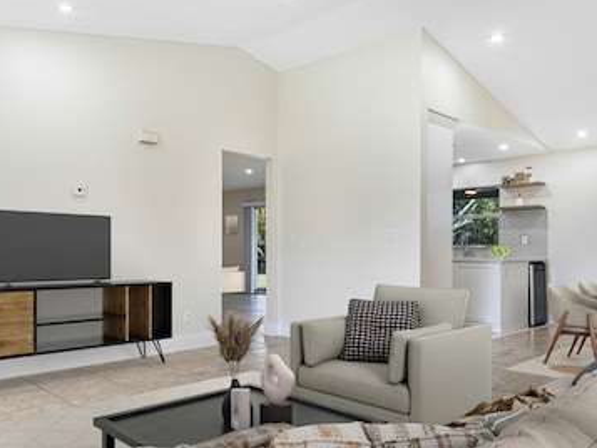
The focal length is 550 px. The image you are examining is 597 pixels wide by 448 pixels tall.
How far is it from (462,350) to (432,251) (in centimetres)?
251

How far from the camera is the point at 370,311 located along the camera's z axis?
3.29 metres

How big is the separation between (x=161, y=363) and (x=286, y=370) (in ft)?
9.95

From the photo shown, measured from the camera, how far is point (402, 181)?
533 centimetres

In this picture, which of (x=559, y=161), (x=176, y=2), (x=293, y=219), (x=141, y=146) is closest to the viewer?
(x=176, y=2)

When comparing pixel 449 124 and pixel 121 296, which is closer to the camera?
pixel 121 296

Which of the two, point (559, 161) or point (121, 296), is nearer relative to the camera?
point (121, 296)

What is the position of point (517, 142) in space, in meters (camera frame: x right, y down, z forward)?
(2.83, -1.03, 7.37)

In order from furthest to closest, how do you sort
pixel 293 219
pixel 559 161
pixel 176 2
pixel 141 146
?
pixel 559 161 → pixel 293 219 → pixel 141 146 → pixel 176 2

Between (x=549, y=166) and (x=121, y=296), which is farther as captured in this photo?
(x=549, y=166)

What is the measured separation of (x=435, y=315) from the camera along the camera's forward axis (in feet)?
10.9

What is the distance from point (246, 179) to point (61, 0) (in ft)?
23.3

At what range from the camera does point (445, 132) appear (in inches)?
231

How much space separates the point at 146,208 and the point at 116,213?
0.32m

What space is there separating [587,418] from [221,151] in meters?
5.27

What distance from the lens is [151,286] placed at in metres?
4.81

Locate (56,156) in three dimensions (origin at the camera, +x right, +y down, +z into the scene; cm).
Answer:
(-205, -56, 464)

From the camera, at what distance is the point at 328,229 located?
5.97 meters

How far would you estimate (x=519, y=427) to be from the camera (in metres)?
0.91

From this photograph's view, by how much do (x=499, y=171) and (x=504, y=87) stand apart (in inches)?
102

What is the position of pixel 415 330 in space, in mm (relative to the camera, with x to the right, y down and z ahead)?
(645, 593, 3033)

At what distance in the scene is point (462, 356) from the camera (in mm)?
3000

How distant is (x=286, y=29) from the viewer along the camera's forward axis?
17.9 ft
